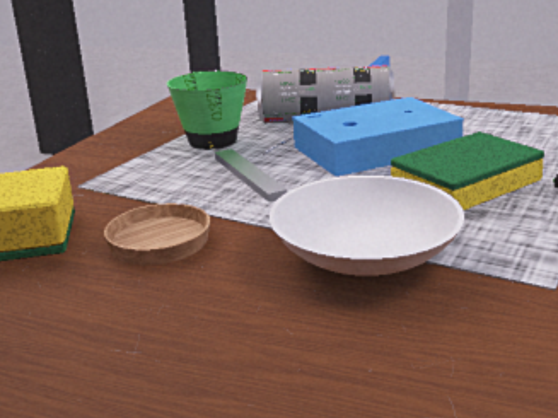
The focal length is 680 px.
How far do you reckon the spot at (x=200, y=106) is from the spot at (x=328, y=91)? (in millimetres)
132

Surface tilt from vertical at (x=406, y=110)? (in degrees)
90

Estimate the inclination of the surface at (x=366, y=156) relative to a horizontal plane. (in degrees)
90

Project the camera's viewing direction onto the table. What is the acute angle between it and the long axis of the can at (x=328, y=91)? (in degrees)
87

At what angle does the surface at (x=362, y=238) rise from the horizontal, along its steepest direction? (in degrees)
0

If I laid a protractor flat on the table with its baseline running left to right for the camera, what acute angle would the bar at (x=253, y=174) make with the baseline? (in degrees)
64

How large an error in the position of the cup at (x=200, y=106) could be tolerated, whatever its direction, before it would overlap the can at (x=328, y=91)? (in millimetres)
23

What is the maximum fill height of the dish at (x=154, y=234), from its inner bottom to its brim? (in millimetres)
9

